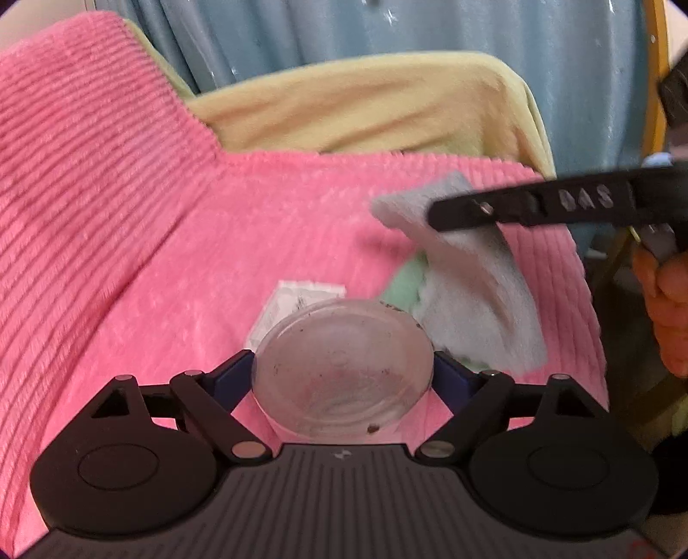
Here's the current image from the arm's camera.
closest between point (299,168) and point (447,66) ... Point (447,66).
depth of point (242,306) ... 285 millimeters.
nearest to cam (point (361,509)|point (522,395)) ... Point (361,509).
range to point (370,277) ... 280 millimeters.
